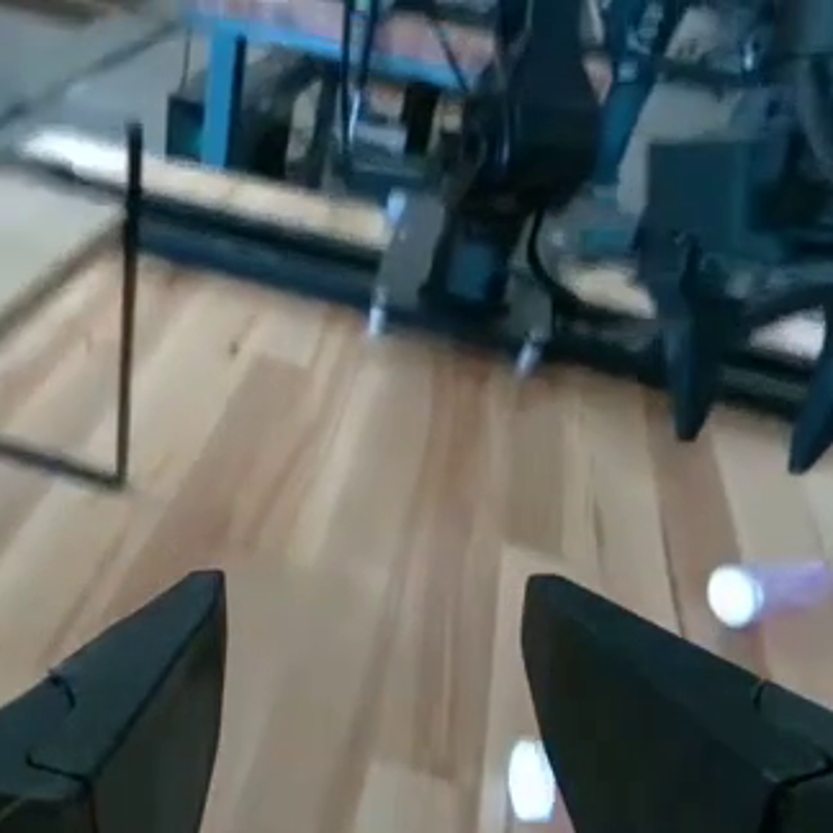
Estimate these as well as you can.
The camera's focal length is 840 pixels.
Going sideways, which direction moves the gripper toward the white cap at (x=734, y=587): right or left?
Right
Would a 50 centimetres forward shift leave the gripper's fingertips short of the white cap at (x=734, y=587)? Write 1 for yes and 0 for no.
0
